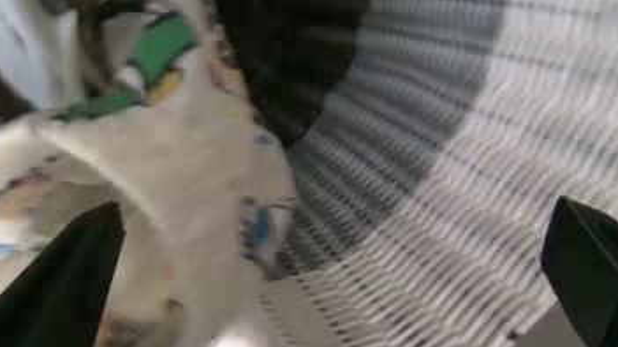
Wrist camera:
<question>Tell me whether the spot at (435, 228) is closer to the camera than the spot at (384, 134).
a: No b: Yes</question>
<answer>b</answer>
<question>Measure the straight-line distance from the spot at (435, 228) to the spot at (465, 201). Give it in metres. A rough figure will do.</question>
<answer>0.03m</answer>
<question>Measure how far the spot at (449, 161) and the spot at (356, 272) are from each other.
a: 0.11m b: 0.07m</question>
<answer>a</answer>
